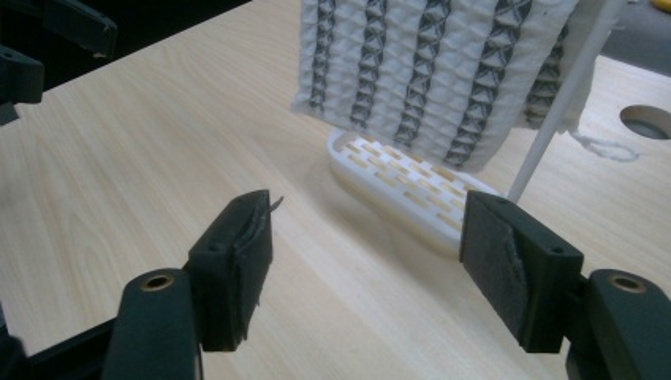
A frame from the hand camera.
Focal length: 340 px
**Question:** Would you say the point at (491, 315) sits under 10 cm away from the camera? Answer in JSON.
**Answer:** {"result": false}

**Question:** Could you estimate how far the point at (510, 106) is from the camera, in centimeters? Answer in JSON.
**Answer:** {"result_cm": 16.5}

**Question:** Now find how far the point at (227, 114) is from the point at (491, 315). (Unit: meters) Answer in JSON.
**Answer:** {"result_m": 0.318}

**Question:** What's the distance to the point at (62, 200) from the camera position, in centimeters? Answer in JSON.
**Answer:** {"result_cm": 31.9}

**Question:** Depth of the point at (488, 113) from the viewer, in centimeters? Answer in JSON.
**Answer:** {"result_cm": 17.4}

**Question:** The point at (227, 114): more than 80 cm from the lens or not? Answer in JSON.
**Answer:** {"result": false}

